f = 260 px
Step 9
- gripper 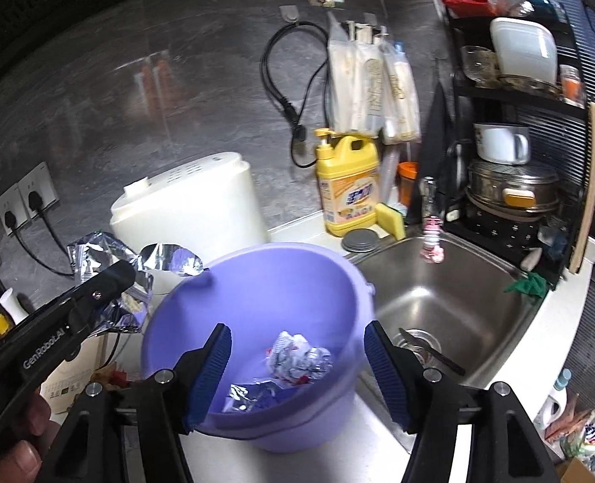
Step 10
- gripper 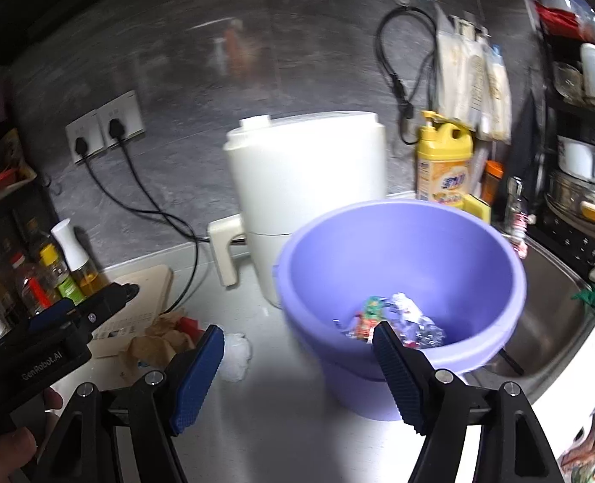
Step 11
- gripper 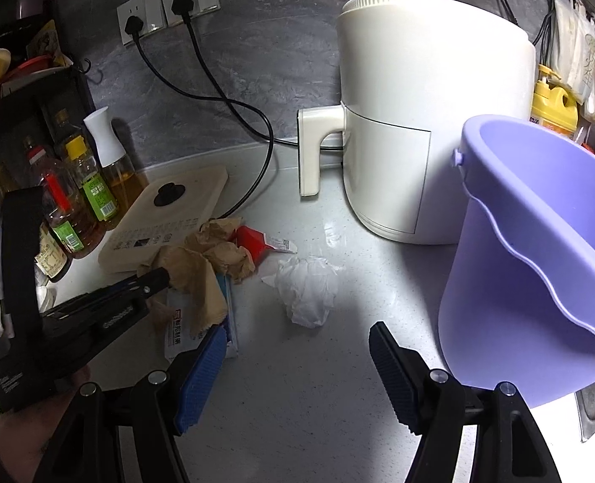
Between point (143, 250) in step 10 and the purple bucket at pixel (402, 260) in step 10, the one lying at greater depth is point (143, 250) in step 10.
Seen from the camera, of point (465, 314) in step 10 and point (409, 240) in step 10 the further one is point (409, 240) in step 10.
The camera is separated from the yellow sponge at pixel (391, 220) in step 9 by 0.536 m.
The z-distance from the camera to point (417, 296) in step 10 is 0.279 m.
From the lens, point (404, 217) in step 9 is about 0.599 m away.
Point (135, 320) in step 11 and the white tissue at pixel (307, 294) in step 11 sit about 0.142 m from each other.
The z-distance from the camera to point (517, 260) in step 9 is 0.373 m.
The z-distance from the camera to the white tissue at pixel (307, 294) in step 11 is 0.222 m.
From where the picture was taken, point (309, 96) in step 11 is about 0.368 m away.
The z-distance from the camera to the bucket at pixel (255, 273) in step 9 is 0.281 m.
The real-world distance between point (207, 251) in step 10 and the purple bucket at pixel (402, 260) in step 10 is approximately 0.395 m.
